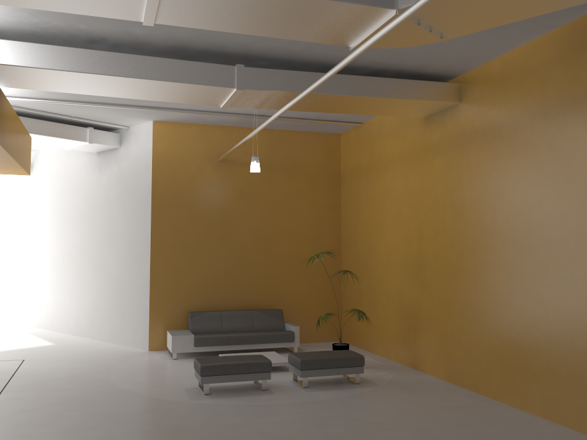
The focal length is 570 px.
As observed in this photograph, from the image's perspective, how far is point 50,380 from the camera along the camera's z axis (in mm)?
8487

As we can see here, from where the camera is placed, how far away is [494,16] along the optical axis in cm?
528

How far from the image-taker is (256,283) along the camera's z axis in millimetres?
11708

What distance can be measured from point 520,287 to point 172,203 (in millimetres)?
6752

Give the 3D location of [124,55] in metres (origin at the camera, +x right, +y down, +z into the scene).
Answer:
(-2.04, -1.99, 6.82)

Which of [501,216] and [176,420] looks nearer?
[176,420]

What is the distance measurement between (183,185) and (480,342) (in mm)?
6356

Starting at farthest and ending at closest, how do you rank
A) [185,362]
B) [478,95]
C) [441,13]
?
[185,362] → [478,95] → [441,13]

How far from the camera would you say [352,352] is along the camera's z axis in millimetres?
8596

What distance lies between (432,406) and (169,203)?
252 inches

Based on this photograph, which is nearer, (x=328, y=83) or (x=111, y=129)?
(x=328, y=83)

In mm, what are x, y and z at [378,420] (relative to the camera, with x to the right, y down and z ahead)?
(970, 2298, 6587)

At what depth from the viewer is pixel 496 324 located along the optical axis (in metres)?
7.50

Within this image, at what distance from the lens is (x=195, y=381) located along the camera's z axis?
8.47m

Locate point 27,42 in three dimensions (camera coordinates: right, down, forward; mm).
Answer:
(-3068, -2049, 6480)

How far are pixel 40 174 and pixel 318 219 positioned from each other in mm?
7404

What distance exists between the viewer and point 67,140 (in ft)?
36.5

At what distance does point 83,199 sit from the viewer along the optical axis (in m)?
12.9

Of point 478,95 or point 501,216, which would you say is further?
point 478,95

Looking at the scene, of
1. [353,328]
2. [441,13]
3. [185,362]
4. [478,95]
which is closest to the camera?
[441,13]

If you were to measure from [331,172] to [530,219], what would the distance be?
589 cm

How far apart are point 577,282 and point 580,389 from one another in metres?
1.14

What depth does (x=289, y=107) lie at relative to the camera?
23.7ft
